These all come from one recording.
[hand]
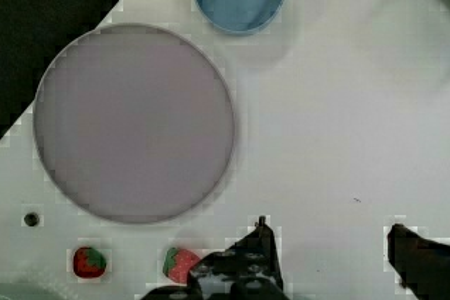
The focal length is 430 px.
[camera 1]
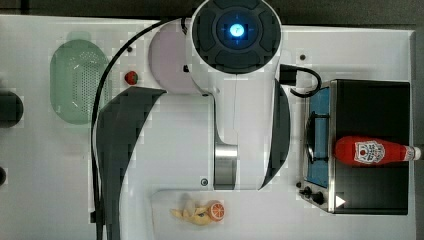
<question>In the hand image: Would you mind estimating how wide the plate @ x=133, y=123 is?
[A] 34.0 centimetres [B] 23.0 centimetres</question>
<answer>B</answer>
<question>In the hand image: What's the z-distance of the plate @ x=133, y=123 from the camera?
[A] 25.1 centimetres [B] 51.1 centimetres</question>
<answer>B</answer>
